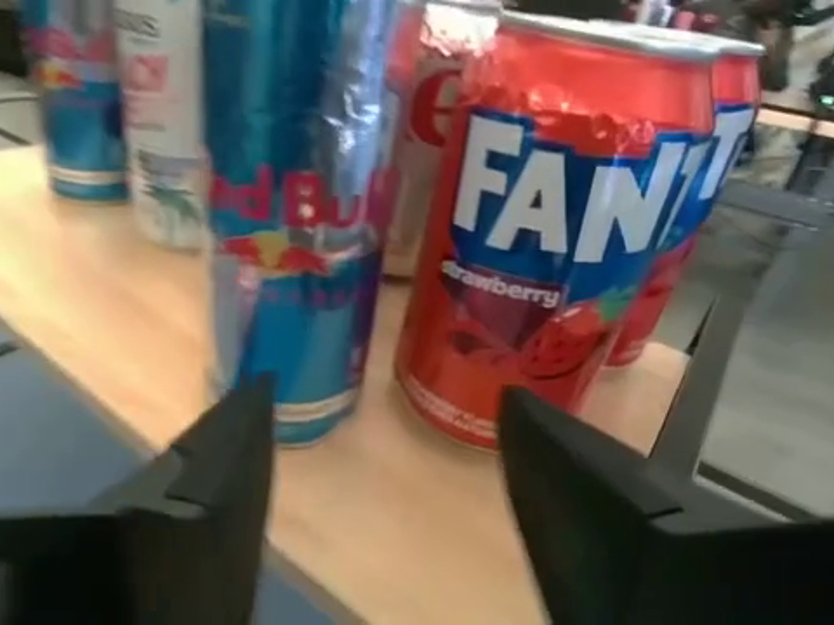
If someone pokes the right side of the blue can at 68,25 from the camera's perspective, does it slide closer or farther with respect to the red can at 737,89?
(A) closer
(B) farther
(B)
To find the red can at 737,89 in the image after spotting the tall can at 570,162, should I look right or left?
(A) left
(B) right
(B)
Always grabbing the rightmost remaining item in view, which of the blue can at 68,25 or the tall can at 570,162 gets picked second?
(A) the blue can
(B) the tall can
(A)
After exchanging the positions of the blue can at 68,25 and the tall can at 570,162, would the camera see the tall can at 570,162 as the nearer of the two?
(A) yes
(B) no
(B)
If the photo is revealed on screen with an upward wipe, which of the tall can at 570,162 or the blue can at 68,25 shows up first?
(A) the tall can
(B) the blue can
(A)
